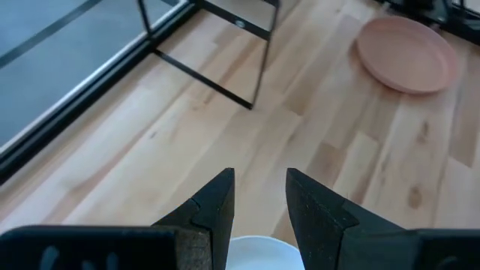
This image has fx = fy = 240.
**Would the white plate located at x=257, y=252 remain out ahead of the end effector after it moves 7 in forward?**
No.

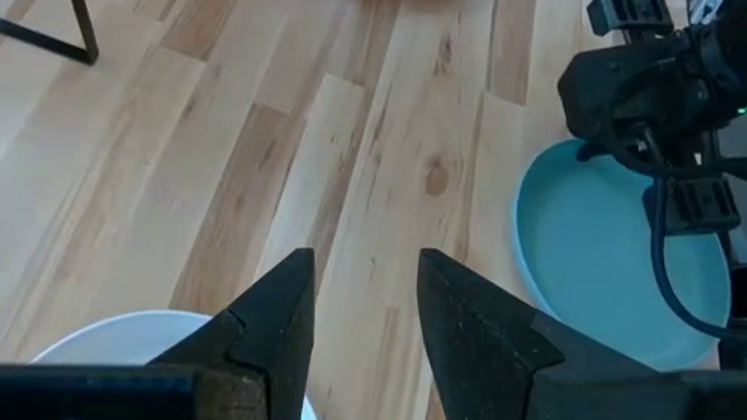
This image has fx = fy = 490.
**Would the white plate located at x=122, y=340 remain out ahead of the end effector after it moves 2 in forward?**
Yes.

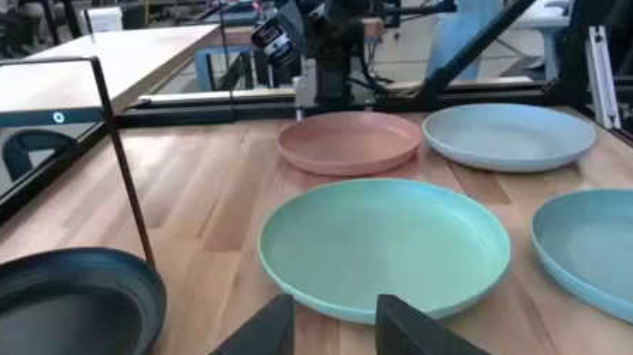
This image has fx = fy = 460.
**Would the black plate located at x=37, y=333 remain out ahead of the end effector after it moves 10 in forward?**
No.

